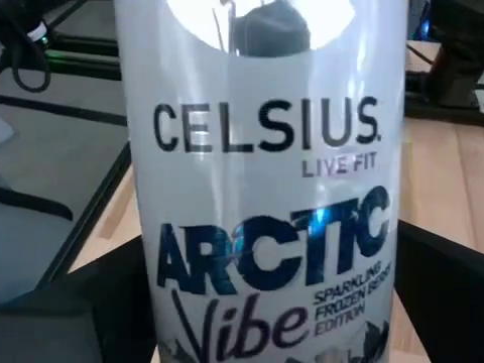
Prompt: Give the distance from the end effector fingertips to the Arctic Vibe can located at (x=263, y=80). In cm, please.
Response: The gap is 6.6 cm.

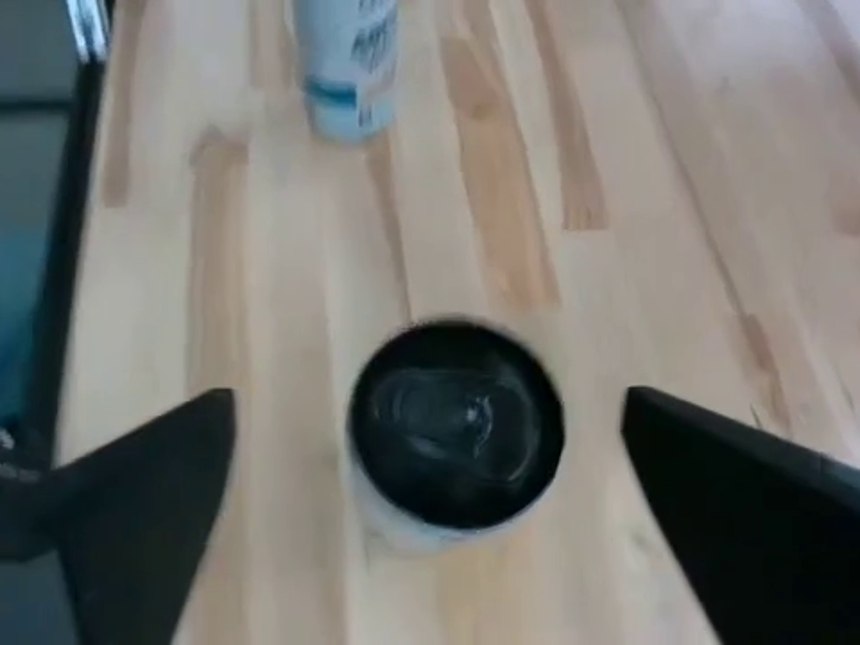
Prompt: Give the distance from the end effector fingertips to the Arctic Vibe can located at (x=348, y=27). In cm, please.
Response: The gap is 25.0 cm.

